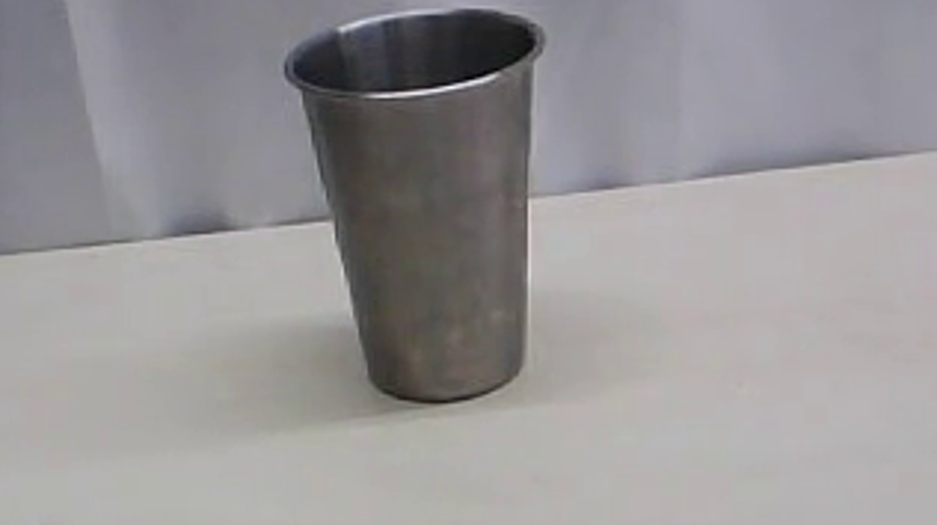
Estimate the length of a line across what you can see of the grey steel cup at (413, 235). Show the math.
Actual span ≈ 14.2 cm
Endpoints: (413, 13), (413, 398)
Span in pixels = 398 - 13 = 385 px
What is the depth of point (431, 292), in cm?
50.5
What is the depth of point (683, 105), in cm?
67.2
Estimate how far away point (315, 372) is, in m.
0.567
